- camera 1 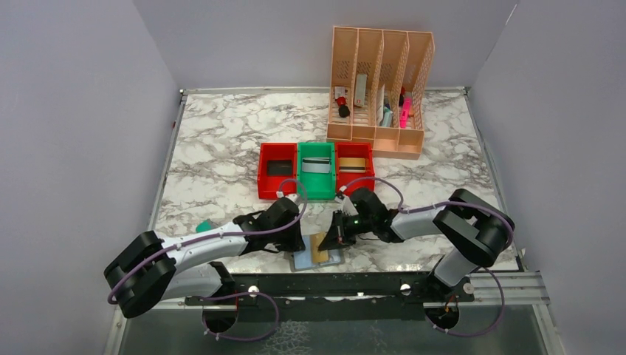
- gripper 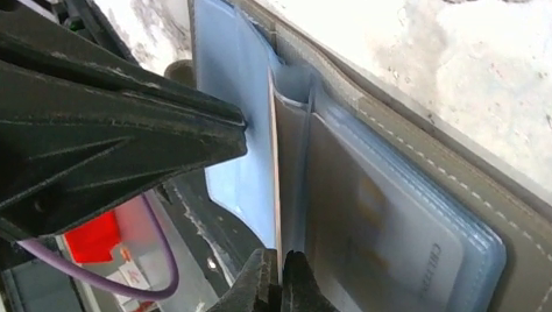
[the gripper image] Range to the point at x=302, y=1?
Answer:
0.133 m
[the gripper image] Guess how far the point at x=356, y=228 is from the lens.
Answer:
0.127 m
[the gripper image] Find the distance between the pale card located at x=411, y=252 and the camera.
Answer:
0.111 m
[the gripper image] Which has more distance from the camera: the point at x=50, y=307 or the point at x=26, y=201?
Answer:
the point at x=50, y=307
